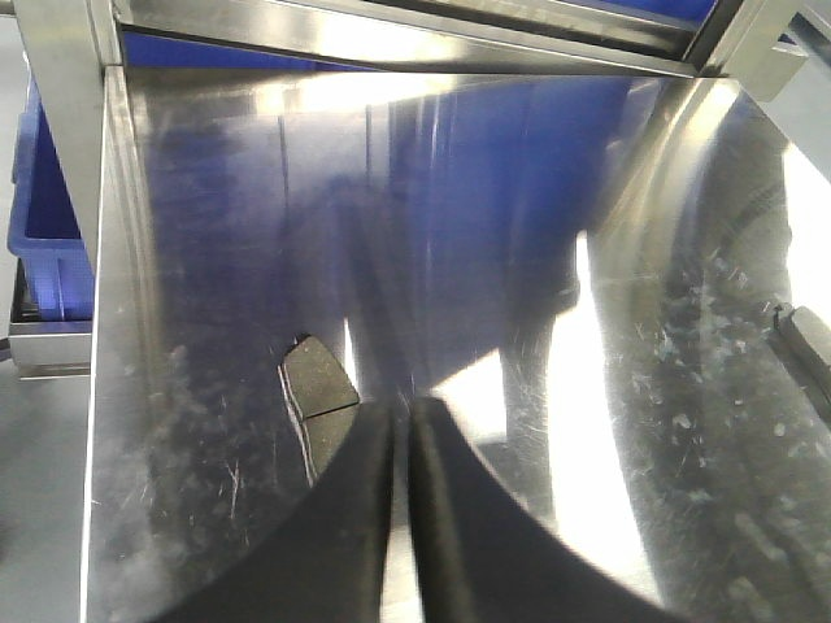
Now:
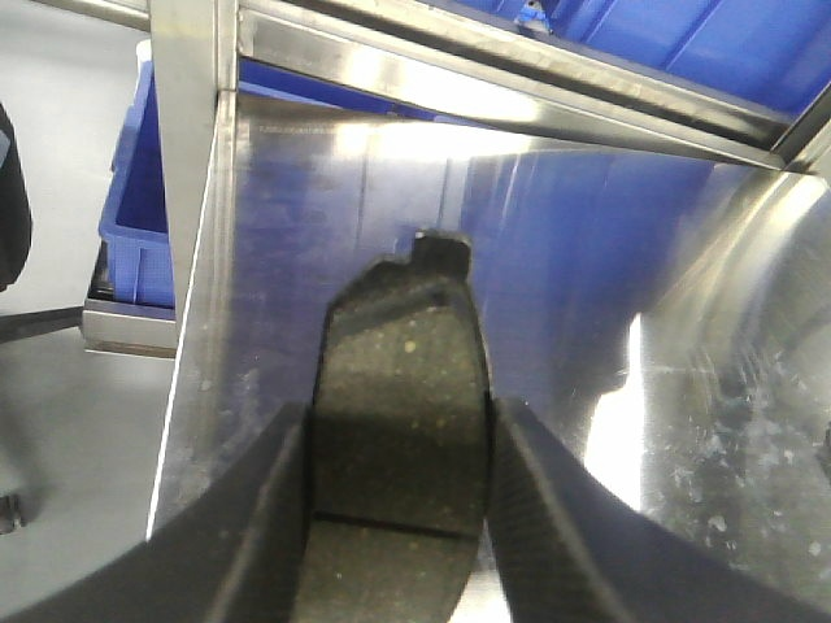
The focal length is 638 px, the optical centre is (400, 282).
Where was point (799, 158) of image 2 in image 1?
[709, 63]
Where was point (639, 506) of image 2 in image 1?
[603, 418]
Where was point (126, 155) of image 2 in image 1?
[26, 163]
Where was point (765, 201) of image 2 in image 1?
[684, 109]
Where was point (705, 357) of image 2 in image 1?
[647, 264]
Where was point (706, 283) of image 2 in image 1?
[640, 194]
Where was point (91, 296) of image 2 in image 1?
[16, 320]
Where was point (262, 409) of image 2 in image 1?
[195, 385]
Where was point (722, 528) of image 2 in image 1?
[687, 425]
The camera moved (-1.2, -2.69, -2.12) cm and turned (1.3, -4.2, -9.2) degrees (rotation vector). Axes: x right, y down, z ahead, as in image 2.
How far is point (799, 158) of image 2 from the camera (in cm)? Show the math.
Match in image 1: (709, 63)
Lens distortion: small
With the camera's turn undone = (709, 63) rotated by (-1.3, 4.2, 9.2) degrees = (798, 128)
Disparity in y = 128 - 158 = -30 px
Pixels from centre = 128 - 282 = -154 px
Depth = (focal length * move down - pixels from centre * move ahead) / disparity = (638 * (-2.69) - (-154) * (-2.12)) / (-30) = (-1716.22 - 326.48) / (-30) = -2042.7 / (-30) = 68.1 cm
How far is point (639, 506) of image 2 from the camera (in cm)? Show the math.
Match in image 1: (603, 418)
Lens distortion: small
With the camera's turn undone = (603, 418) rotated by (-1.3, 4.2, 9.2) degrees = (630, 472)
Disparity in y = 472 - 506 = -34 px
Pixels from centre = 472 - 282 = 190 px
Depth = (focal length * move down - pixels from centre * move ahead) / disparity = (638 * (-2.69) - 190 * (-2.12)) / (-34) = (-1716.22 - (-402.8)) / (-34) = -1313.42 / (-34) = 38.6 cm
